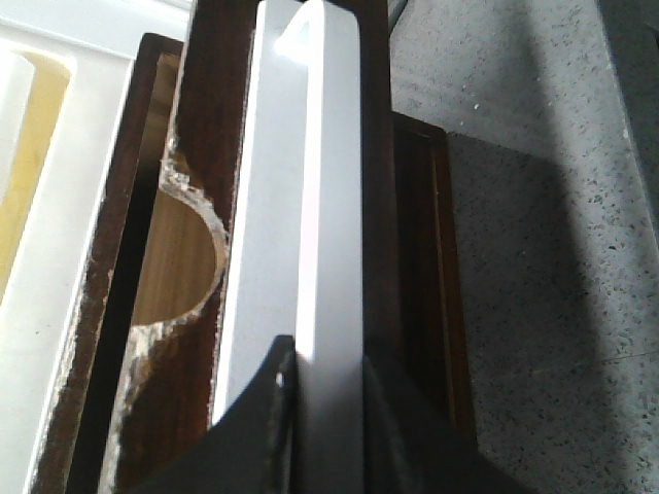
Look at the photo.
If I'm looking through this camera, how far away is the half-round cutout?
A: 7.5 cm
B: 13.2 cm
B
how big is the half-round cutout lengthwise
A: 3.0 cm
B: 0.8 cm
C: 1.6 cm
A
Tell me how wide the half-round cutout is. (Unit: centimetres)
1.8 cm
